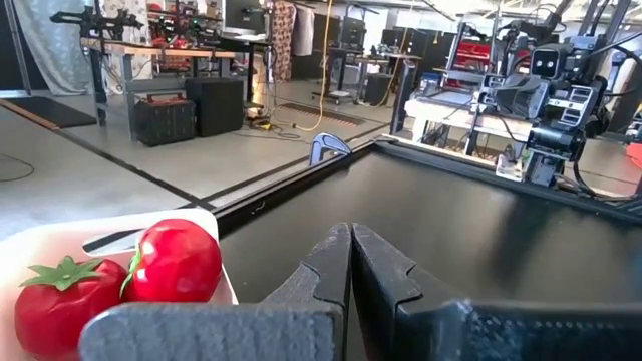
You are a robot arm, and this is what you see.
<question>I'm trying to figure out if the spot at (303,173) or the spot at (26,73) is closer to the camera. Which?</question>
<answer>Pretty sure it's the spot at (303,173).</answer>
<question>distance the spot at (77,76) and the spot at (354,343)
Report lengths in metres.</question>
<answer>My estimate is 4.84 m.</answer>
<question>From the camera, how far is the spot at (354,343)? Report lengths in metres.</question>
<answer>About 0.27 m.</answer>
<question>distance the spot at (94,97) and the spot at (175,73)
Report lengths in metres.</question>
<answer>Somewhere around 0.85 m.</answer>
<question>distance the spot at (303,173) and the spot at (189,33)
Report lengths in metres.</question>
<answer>I'd say 3.87 m.</answer>
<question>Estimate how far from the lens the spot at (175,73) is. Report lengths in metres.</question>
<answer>I'd estimate 3.69 m.</answer>
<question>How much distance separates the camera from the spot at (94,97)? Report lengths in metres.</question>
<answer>3.37 m from the camera.</answer>
